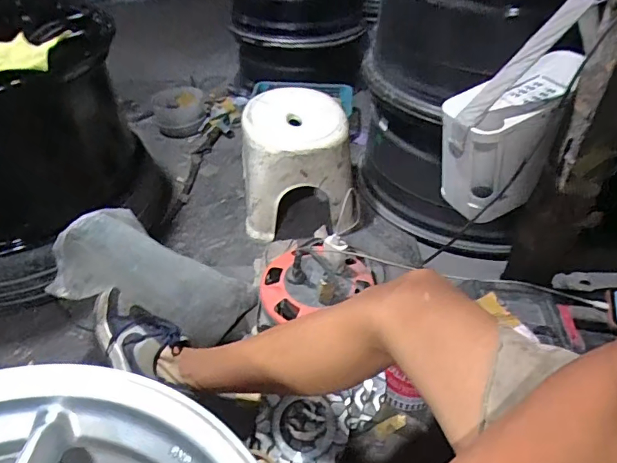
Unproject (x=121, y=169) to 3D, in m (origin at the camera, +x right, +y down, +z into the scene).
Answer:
(-0.389, -0.130, 0.946)

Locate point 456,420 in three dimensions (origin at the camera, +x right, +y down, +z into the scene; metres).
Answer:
(0.149, 0.191, 0.458)

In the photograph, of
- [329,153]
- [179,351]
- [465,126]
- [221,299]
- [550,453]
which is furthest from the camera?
[329,153]

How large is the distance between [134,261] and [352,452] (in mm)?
433

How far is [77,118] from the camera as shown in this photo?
2.703 ft

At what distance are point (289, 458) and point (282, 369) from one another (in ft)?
0.557

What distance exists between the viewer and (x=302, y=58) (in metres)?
1.199

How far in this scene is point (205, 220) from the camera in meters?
1.027

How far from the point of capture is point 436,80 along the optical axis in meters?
0.809

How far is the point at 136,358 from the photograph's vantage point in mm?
683

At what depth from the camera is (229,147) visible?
1203 mm

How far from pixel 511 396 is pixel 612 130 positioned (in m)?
0.345

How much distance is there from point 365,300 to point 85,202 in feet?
2.115

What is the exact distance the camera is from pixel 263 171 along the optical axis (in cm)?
90.8

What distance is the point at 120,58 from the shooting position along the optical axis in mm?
1272

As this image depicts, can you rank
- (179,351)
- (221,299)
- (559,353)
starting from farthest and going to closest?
(221,299), (179,351), (559,353)

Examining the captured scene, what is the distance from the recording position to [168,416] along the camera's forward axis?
1.178 ft

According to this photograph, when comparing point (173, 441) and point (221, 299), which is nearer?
point (173, 441)

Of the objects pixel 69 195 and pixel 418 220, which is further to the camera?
pixel 418 220

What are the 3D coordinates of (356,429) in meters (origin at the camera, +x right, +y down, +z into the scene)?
(0.072, 0.300, 0.687)

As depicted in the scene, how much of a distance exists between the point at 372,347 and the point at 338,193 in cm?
45.6

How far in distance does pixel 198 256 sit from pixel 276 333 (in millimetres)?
396
